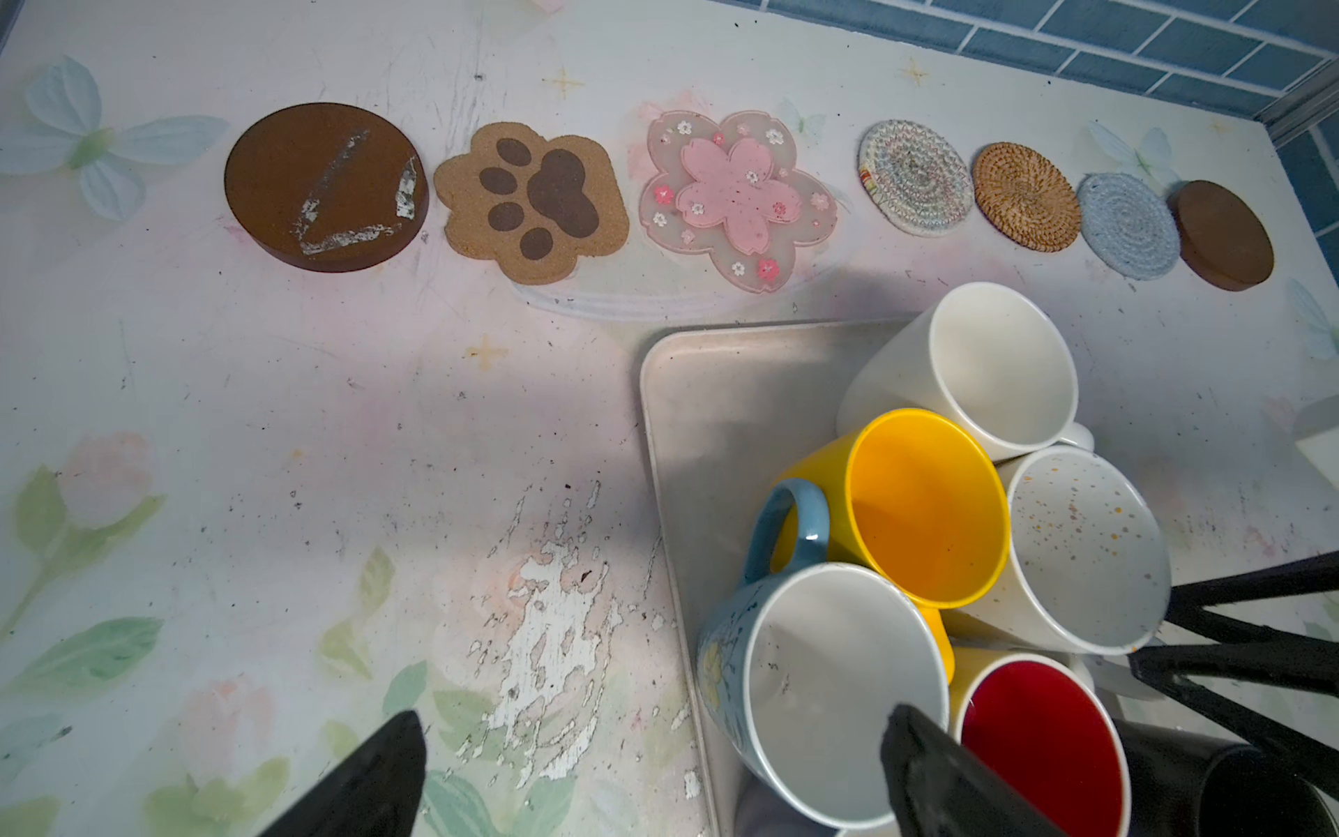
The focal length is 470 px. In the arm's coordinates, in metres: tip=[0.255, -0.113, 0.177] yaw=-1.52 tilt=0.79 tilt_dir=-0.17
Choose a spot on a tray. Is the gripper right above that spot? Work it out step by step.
Tray: pixel (741, 390)
Spot straight below the gripper: (582, 651)
Error right in the image ≈ 0.099 m
Error up in the image ≈ 0.147 m
Image right, in the arm's axes = (cos(yaw), sin(yaw)) = (cos(-1.52), sin(-1.52)) = (0.051, -0.999)
Image up, in the arm's axes = (-sin(yaw), cos(yaw)) = (0.999, 0.051)
Move = error right · image right + error up · image up = 0.099 · (0.051, -0.999) + 0.147 · (0.999, 0.051) = (0.152, -0.091) m
Target = tip + move = (0.255, -0.113) + (0.152, -0.091) = (0.407, -0.204) m
Length of the move = √(0.152² + (-0.091)²) = 0.177 m
Lined up (within 0.02 m)? 0.177 ≥ 0.02, so no
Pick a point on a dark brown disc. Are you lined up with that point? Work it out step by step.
Dark brown disc: pixel (323, 172)
Spot straight below the gripper: (582, 651)
Error right in the image ≈ -0.167 m
Error up in the image ≈ 0.260 m
Image right, in the arm's axes = (cos(yaw), sin(yaw)) = (cos(-1.52), sin(-1.52)) = (0.051, -0.999)
Image up, in the arm's axes = (-sin(yaw), cos(yaw)) = (0.999, 0.051)
Move = error right · image right + error up · image up = -0.167 · (0.051, -0.999) + 0.260 · (0.999, 0.051) = (0.251, 0.180) m
Target = tip + move = (0.255, -0.113) + (0.251, 0.180) = (0.506, 0.067) m
Length of the move = √(0.251² + 0.180²) = 0.309 m
Lined up (within 0.02 m)? 0.309 ≥ 0.02, so no
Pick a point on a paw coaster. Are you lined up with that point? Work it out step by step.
Paw coaster: pixel (532, 196)
Spot straight below the gripper: (582, 651)
Error right in the image ≈ -0.043 m
Error up in the image ≈ 0.268 m
Image right, in the arm's axes = (cos(yaw), sin(yaw)) = (cos(-1.52), sin(-1.52)) = (0.051, -0.999)
Image up, in the arm's axes = (-sin(yaw), cos(yaw)) = (0.999, 0.051)
Move = error right · image right + error up · image up = -0.043 · (0.051, -0.999) + 0.268 · (0.999, 0.051) = (0.266, 0.057) m
Target = tip + move = (0.255, -0.113) + (0.266, 0.057) = (0.521, -0.056) m
Length of the move = √(0.266² + 0.057²) = 0.272 m
Lined up (within 0.02 m)? 0.272 ≥ 0.02, so no
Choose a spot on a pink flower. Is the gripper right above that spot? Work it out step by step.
Pink flower: pixel (746, 204)
Spot straight below the gripper: (582, 651)
Error right in the image ≈ 0.112 m
Error up in the image ≈ 0.290 m
Image right, in the arm's axes = (cos(yaw), sin(yaw)) = (cos(-1.52), sin(-1.52)) = (0.051, -0.999)
Image up, in the arm's axes = (-sin(yaw), cos(yaw)) = (0.999, 0.051)
Move = error right · image right + error up · image up = 0.112 · (0.051, -0.999) + 0.290 · (0.999, 0.051) = (0.295, -0.097) m
Target = tip + move = (0.255, -0.113) + (0.295, -0.097) = (0.550, -0.210) m
Length of the move = √(0.295² + (-0.097)²) = 0.311 m
Lined up (within 0.02 m)? 0.311 ≥ 0.02, so no
